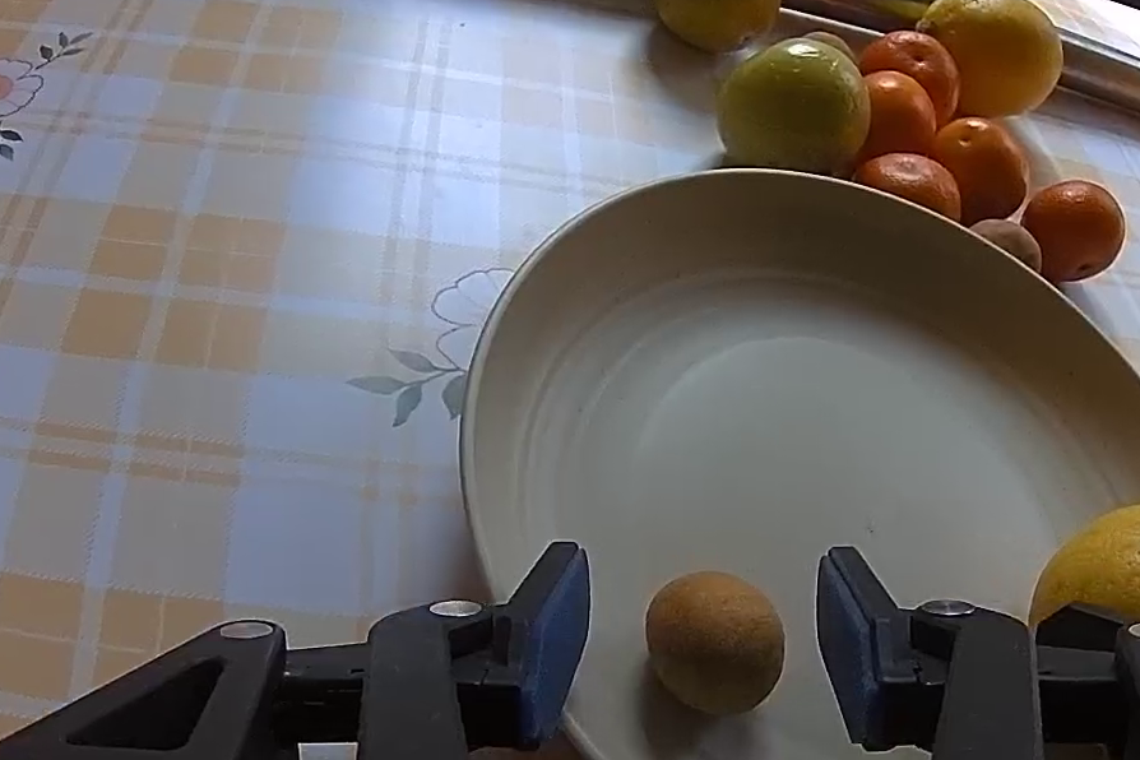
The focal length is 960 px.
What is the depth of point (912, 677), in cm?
10.0
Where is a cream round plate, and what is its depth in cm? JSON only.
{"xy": [740, 372], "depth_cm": 24.2}
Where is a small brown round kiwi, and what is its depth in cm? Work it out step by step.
Pixel: (712, 633)
Endpoints: (647, 643), (783, 643)
Span in pixels = 783 - 647 = 136 px
True span ≈ 2.4 cm
Distance = focal length * true span / span in pixels = 960 * 2.4 / 136 = 16.9 cm
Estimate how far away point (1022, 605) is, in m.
0.222
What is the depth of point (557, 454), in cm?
20.2
